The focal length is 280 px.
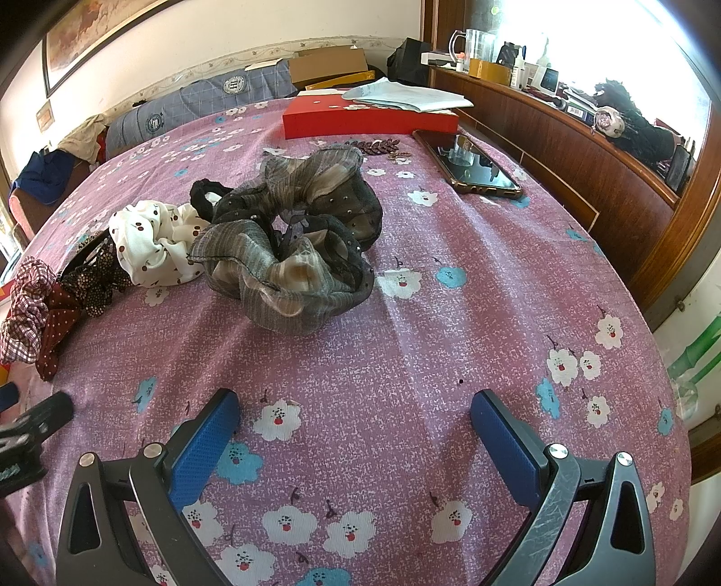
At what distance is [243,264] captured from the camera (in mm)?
99

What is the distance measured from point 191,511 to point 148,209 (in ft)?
0.574

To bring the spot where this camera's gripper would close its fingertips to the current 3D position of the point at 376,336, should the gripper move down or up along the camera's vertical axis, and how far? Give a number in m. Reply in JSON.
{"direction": "up", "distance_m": 0.024}

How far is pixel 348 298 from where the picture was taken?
112mm

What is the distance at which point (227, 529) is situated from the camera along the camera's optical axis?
0.077m

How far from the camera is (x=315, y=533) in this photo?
0.079 metres

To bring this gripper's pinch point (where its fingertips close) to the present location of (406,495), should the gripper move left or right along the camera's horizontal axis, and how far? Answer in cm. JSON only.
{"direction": "right", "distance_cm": 1.8}

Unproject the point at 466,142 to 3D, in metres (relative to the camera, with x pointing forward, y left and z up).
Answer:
(0.282, -0.139, 0.212)

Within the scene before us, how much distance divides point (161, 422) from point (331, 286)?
0.348 feet

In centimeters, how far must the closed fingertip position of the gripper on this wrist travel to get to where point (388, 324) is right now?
3.4

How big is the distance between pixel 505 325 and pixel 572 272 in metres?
0.087

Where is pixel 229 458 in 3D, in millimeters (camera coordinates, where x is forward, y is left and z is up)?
(96, 54, -62)

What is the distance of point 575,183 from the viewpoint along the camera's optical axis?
29.7 centimetres

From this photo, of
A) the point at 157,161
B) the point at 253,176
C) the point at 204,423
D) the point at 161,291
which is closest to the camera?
the point at 204,423

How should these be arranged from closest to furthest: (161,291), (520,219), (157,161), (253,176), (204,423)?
(204,423) < (161,291) < (520,219) < (253,176) < (157,161)

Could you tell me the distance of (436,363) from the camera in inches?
4.85

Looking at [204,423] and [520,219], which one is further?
[520,219]

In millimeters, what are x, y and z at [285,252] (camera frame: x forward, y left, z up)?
(110, 29, 24)

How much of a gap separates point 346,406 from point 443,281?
3.48 inches

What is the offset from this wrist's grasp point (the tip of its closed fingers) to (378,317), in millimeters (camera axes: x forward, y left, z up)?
(10, -10, 33)

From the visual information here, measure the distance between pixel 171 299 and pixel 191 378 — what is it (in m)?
0.062

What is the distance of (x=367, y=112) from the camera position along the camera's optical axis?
0.285 meters

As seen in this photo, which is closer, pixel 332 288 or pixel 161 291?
pixel 332 288

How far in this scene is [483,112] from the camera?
1.555ft

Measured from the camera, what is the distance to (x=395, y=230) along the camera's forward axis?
0.592 ft

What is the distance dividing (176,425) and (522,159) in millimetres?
612
